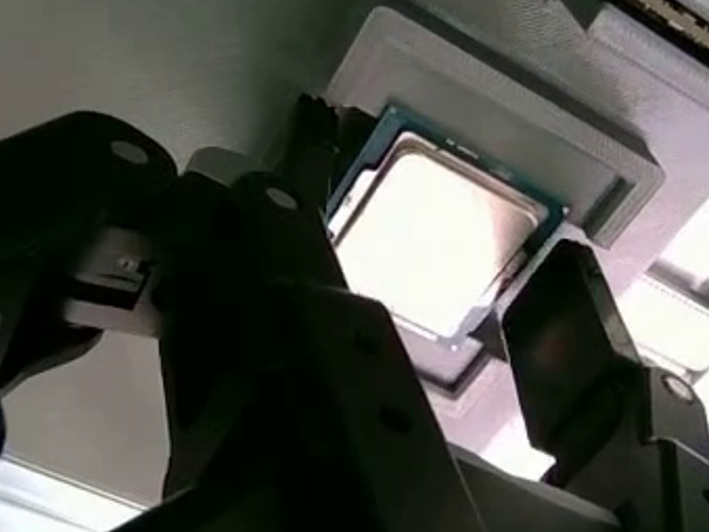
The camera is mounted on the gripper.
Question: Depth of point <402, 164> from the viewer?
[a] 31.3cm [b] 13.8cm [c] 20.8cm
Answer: [b]

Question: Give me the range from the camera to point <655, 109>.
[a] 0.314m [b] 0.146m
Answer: [b]

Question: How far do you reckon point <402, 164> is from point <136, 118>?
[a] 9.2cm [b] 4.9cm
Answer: [b]

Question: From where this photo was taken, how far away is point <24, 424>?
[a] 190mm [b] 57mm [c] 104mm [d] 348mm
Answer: [a]

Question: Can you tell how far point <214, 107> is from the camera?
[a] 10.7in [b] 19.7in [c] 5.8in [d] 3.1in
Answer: [c]

